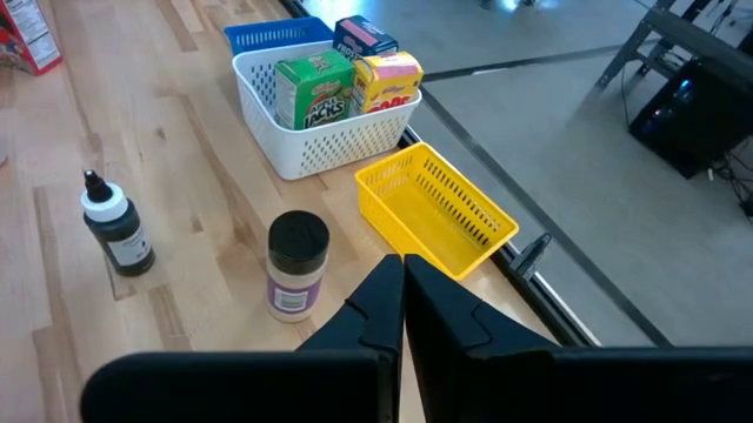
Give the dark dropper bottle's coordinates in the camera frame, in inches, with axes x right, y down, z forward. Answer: [-7.6, 0.1, 11.0]
